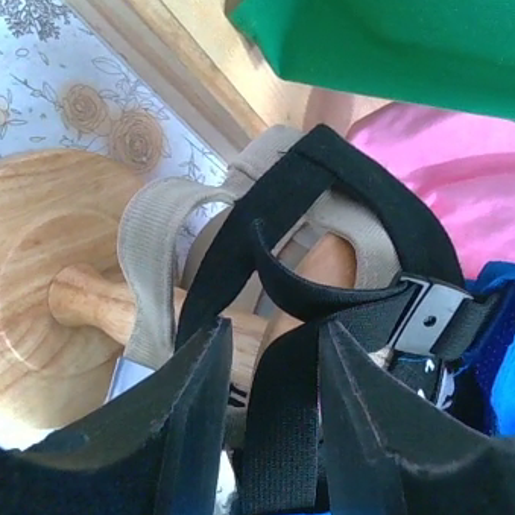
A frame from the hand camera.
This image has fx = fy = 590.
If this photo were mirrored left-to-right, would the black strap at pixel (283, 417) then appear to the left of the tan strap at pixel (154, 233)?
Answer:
Yes.
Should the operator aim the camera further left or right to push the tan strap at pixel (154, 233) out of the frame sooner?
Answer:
Right.
